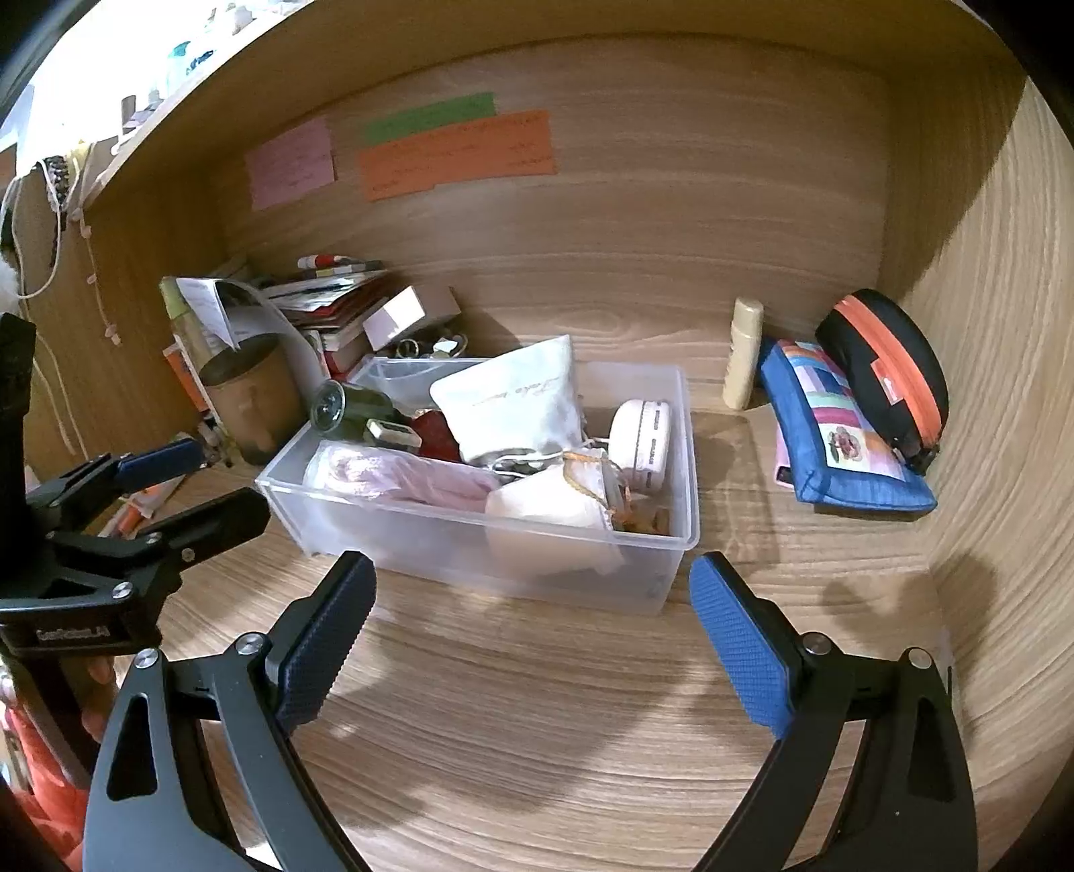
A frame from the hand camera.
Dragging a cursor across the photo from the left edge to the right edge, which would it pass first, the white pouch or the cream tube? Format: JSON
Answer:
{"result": "the white pouch"}
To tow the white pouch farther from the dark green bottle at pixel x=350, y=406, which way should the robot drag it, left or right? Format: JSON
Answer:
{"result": "right"}
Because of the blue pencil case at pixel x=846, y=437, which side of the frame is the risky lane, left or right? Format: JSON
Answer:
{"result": "right"}
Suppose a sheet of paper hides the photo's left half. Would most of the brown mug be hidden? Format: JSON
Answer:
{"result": "yes"}
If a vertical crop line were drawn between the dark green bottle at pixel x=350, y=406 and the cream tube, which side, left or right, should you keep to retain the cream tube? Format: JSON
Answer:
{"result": "right"}
